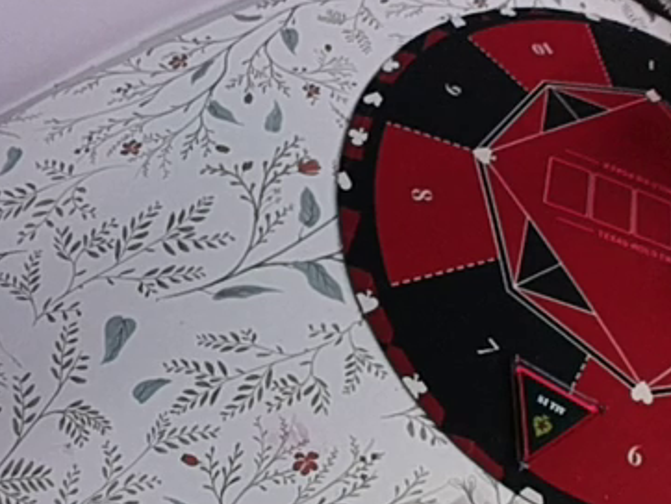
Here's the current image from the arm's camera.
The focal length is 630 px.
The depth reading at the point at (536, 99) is 49.2 cm.
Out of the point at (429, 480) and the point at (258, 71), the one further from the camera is the point at (258, 71).
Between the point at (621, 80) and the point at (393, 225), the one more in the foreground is the point at (393, 225).
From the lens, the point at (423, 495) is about 33.1 cm away.
